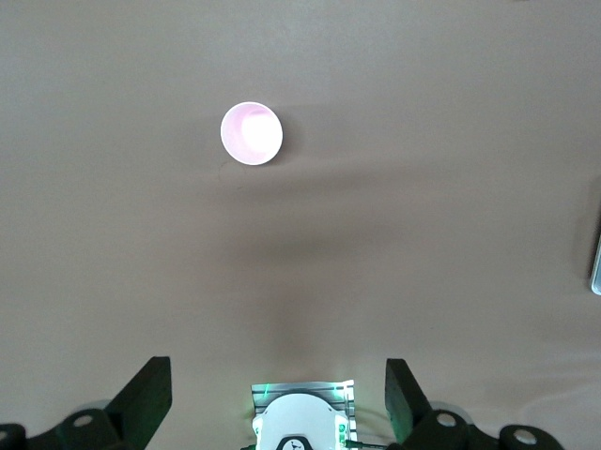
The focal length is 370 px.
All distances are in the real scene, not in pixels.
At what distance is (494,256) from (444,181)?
0.509 feet

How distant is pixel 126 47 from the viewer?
1.587 ft

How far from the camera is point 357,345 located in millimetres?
649

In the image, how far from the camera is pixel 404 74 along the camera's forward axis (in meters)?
0.487

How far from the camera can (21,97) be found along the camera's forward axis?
51.1cm

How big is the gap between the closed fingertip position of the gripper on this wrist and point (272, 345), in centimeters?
51.4

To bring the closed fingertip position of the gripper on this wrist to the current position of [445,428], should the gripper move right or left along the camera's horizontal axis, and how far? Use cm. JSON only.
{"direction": "right", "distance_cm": 5.0}

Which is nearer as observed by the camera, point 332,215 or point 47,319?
point 332,215

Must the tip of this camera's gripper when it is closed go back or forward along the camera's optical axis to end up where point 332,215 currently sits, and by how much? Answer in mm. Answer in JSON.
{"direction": "forward", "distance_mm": 398}

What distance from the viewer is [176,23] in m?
0.473

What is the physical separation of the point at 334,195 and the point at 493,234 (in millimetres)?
257

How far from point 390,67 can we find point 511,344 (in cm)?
51.5

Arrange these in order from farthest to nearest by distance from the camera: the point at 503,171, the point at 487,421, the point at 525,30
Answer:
1. the point at 487,421
2. the point at 503,171
3. the point at 525,30

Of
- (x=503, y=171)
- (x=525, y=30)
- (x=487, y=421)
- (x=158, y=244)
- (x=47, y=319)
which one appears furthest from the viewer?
(x=487, y=421)

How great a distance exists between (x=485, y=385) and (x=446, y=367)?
89 millimetres

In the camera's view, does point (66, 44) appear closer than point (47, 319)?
Yes

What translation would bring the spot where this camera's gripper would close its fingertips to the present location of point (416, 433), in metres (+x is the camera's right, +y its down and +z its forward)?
(0.042, -0.006, -0.065)

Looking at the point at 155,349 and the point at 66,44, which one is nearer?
the point at 66,44

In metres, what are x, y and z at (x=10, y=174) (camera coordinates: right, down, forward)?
(-0.448, -0.083, 0.552)

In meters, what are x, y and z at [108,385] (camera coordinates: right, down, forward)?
(-0.380, 0.306, 0.703)

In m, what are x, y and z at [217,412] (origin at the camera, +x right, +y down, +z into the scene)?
(-0.171, 0.364, 0.719)

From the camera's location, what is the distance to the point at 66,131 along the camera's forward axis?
526mm

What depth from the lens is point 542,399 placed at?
0.683m

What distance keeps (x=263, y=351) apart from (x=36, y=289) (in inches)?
16.12

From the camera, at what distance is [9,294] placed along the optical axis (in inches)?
24.81

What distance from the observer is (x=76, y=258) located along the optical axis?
1.975 feet

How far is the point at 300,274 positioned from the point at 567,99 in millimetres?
456
